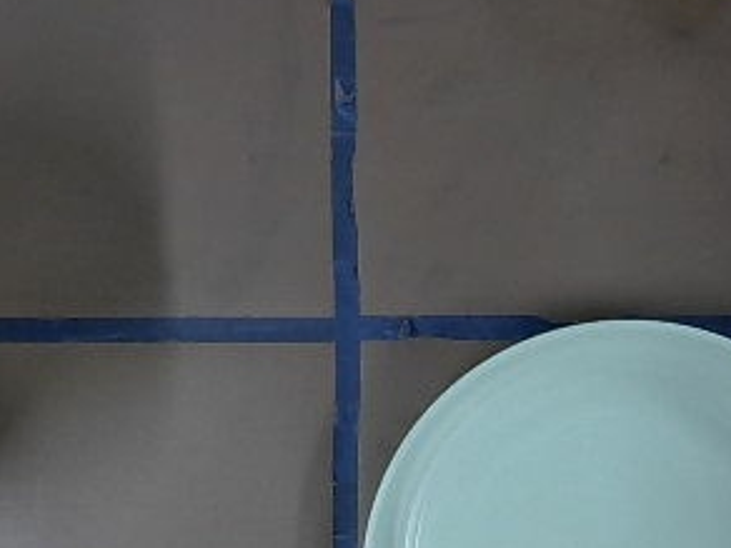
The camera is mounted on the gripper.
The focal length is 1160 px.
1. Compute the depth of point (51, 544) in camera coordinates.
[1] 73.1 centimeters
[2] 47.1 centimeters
2
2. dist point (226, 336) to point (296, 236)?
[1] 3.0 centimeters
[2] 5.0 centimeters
2
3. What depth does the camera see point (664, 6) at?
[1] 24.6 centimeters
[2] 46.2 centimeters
2
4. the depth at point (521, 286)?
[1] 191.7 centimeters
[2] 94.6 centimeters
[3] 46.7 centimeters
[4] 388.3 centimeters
3
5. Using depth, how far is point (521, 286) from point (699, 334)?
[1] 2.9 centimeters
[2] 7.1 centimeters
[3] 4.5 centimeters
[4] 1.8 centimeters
2
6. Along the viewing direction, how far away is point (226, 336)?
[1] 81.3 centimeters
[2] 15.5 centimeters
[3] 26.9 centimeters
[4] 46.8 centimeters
4
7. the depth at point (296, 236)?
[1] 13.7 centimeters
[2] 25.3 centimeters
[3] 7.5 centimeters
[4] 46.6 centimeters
4
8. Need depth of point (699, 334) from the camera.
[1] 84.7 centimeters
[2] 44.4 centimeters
2
